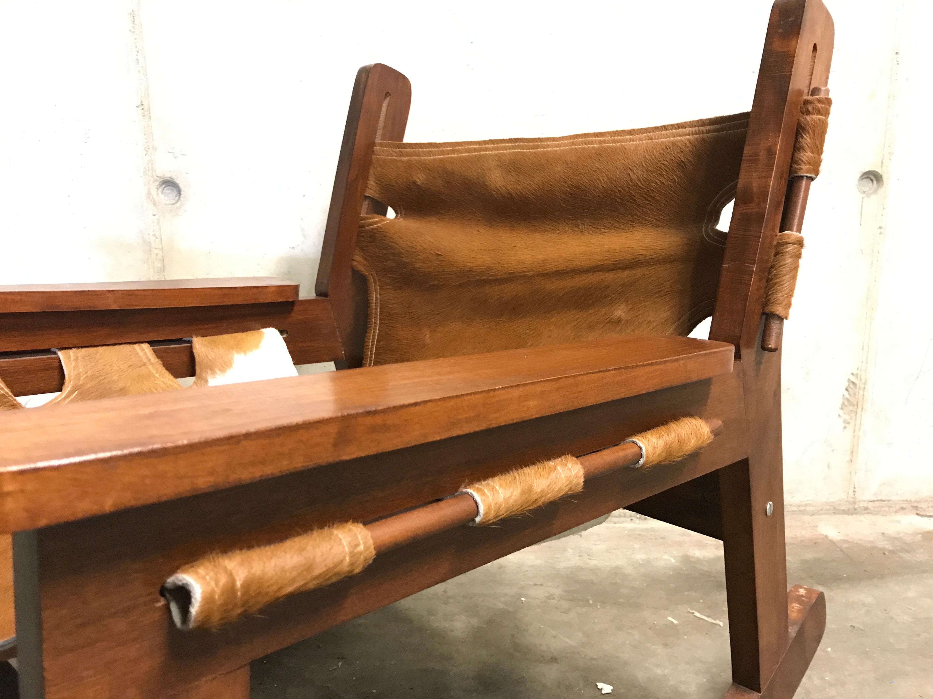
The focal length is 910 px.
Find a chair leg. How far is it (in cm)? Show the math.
Pixel: (753, 574)
Edges: (745, 460), (760, 690)
Apparent size = √((760 − 745)² + (690 − 460)²) = 230 px
Real size ≈ 26.1 cm
Distance = focal length × real size / apparent size = 910 × 26.1 / 230 = 103.3 cm
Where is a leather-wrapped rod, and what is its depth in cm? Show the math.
Pixel: (360, 543)
Edges: (169, 604), (719, 422)
Apparent size = √((719 − 169)² + (604 − 422)²) = 579 px
Real size ≈ 38.9 cm
Distance = focal length × real size / apparent size = 910 × 38.9 / 579 = 61.1 cm
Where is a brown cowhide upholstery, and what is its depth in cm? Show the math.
Pixel: (544, 237)
Edges: (362, 273), (732, 195)
Apparent size = √((732 − 362)² + (273 − 195)²) = 378 px
Real size ≈ 45.6 cm
Distance = focal length × real size / apparent size = 910 × 45.6 / 378 = 109.8 cm
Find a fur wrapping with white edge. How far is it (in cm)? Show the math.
Pixel: (241, 358)
Edges: (194, 361), (289, 355)
Apparent size = √((289 − 194)² + (361 − 355)²) = 95 px
Real size ≈ 11.4 cm
Distance = focal length × real size / apparent size = 910 × 11.4 / 95 = 109.2 cm
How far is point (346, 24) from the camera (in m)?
1.475
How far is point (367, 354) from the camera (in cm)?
121.5
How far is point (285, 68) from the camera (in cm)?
145.0
